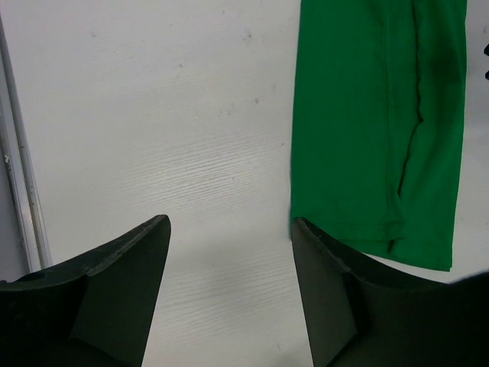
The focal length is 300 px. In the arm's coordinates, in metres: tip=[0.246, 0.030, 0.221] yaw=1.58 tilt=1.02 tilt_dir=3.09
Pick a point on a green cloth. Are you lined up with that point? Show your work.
Green cloth: pixel (379, 99)
Where the gripper would land if lowered straight down: (221, 225)
Offset right in the image ≈ 0.198 m
Offset up in the image ≈ 0.159 m
Image right, in the arm's axes = (cos(yaw), sin(yaw)) = (cos(1.58), sin(1.58)) = (-0.009, 1.000)
Image up, in the arm's axes = (-sin(yaw), cos(yaw)) = (-1.000, -0.009)
Move = offset right * image right + offset up * image up = 0.198 * (-0.009, 1.000) + 0.159 * (-1.000, -0.009) = (-0.161, 0.197) m
Target = tip + move = (0.246, 0.030) + (-0.161, 0.197) = (0.085, 0.227) m
Length of the move = sqrt((-0.161)^2 + 0.197^2) = 0.254 m
Lined up (within 0.02 m)? 0.254 >= 0.02, so no
